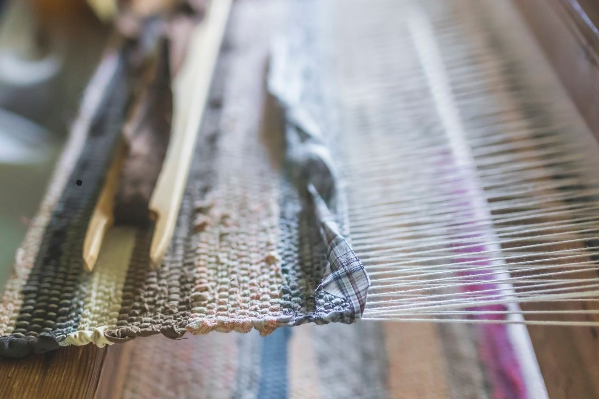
What's the minimum gripper opening that fits around the plaid fabric strip at (317,167) in m? Answer in JSON.

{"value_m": 0.034}

Estimate how far from the lens the plaid fabric strip at (317,167) is. Use m. Answer in JSON.

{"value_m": 0.619}

